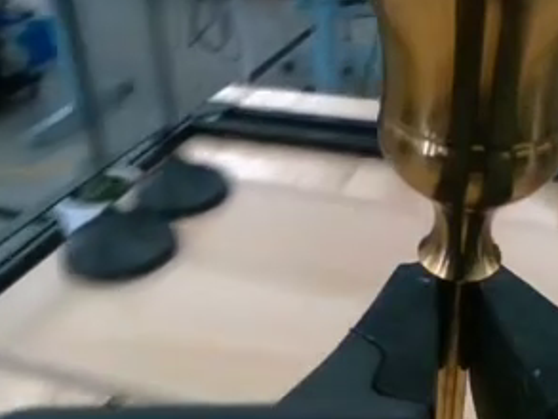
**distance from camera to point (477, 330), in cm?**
9 centimetres

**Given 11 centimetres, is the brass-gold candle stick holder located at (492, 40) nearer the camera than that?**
Yep

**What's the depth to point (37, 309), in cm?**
37 centimetres

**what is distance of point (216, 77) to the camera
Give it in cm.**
343 centimetres

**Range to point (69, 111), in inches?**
121 inches

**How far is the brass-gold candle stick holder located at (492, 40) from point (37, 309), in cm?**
34 centimetres

